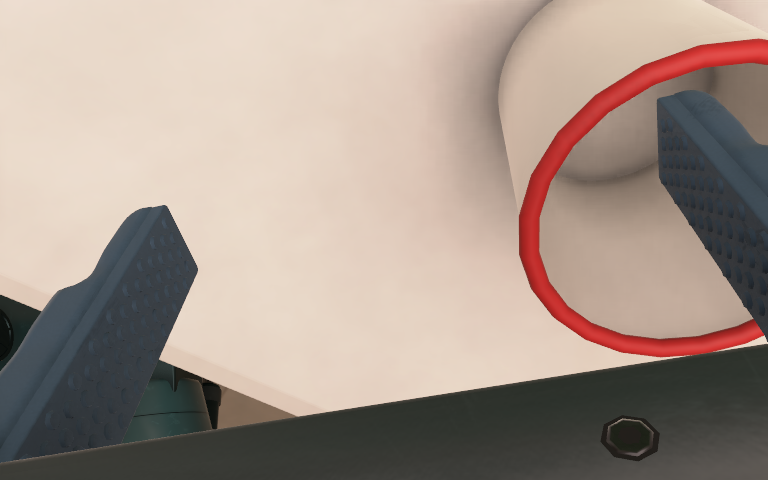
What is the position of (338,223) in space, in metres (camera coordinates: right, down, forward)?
(-0.022, -0.008, 0.323)

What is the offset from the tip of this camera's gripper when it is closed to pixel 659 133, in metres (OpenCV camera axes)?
(0.053, -0.011, -0.012)

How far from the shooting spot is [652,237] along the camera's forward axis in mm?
260

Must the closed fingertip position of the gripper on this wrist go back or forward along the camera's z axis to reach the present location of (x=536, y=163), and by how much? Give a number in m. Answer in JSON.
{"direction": "forward", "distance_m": 0.036}

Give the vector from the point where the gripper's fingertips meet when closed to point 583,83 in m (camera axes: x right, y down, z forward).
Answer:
(0.051, -0.033, 0.033)

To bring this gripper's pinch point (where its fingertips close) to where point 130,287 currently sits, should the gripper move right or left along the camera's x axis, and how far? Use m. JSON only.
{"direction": "left", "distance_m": 0.056}

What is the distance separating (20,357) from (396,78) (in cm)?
20.1

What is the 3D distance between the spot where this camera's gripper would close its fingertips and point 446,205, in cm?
16.6

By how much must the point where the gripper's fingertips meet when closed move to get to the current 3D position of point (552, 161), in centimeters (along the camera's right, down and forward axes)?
(4.0, -1.0, 2.5)

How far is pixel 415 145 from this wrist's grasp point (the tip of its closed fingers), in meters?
0.151

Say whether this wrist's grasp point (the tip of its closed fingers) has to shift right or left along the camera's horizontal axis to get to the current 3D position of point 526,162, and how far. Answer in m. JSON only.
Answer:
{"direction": "right", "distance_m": 0.038}

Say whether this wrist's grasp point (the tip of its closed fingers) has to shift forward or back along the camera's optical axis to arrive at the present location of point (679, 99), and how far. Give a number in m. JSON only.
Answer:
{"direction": "back", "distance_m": 0.018}

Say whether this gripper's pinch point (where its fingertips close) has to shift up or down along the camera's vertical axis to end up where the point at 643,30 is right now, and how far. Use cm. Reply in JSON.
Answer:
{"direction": "up", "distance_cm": 4.9}

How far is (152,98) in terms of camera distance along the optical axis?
29.0cm

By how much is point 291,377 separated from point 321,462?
0.326 metres

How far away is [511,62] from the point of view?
260mm

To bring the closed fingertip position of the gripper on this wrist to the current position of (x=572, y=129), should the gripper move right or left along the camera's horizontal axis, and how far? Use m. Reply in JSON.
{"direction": "right", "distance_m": 0.044}

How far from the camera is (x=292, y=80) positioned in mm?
284

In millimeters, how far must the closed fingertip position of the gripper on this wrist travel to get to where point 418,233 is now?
173

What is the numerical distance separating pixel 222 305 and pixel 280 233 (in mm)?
58
